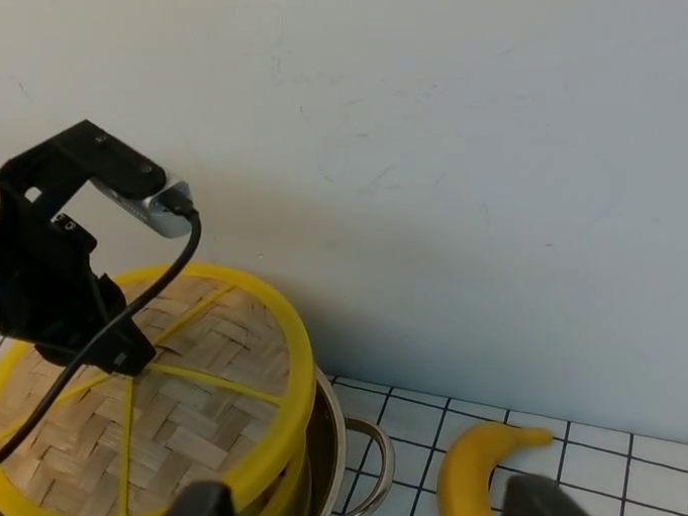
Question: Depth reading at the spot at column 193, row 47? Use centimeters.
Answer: 60.6 centimeters.

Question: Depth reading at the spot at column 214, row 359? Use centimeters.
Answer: 61.0 centimeters.

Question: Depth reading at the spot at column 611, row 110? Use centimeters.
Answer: 55.3 centimeters.

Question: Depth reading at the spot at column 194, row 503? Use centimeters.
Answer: 10.4 centimeters.

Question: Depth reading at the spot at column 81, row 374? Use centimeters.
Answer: 60.6 centimeters.

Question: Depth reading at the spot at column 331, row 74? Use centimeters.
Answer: 58.9 centimeters.

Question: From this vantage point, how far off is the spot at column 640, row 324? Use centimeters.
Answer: 64.7 centimeters.

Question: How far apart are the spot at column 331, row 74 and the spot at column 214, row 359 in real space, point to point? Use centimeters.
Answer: 20.2 centimeters.

